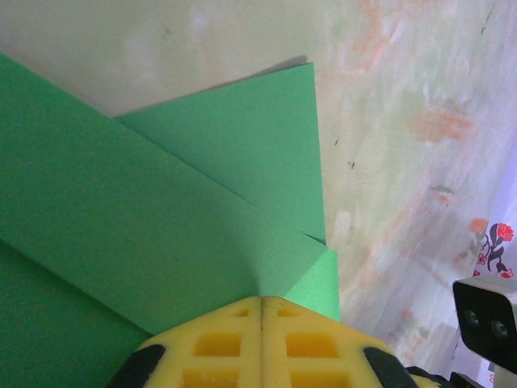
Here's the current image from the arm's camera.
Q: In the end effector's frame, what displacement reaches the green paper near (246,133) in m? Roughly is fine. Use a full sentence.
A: The fingertips will meet the green paper near (246,133) after a gripper-frame move of 0.00 m left, 0.05 m up and 0.00 m forward.
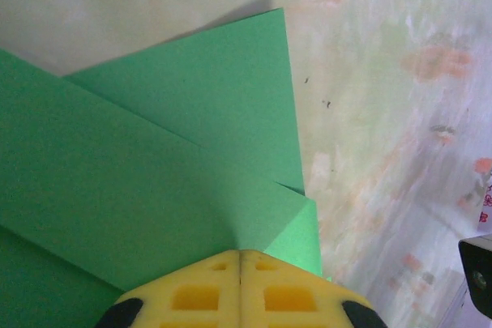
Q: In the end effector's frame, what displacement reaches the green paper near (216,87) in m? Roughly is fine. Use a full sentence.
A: The fingertips will meet the green paper near (216,87) after a gripper-frame move of 0.01 m left, 0.05 m up and 0.00 m forward.
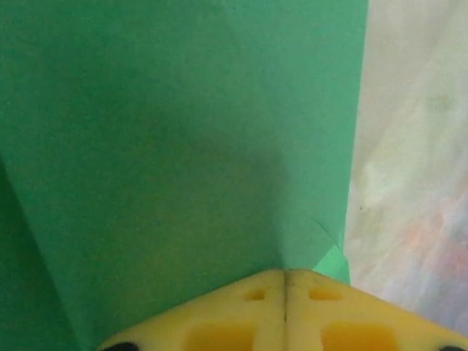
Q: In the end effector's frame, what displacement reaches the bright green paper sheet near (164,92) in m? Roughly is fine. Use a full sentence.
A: The fingertips will meet the bright green paper sheet near (164,92) after a gripper-frame move of 0.02 m left, 0.04 m up and 0.01 m back.
